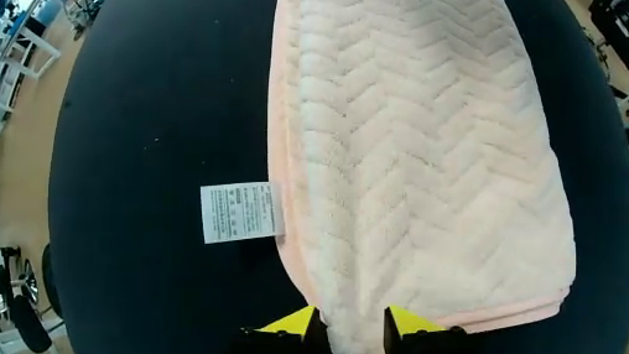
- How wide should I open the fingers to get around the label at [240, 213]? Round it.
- That'd be about 3 centimetres.
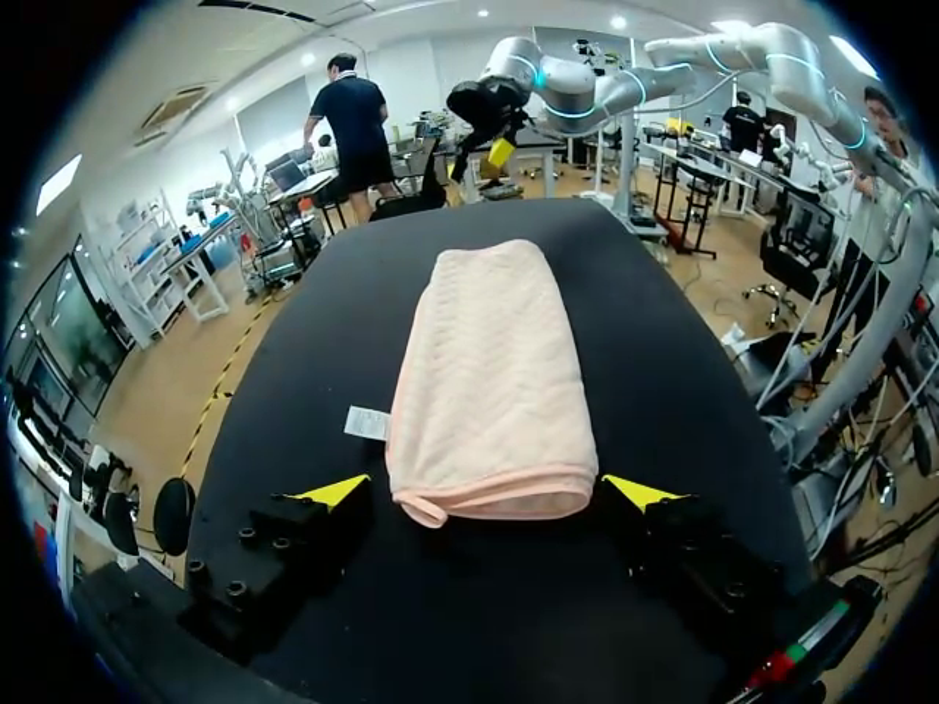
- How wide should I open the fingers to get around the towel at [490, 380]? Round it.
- That'd be about 16 centimetres.
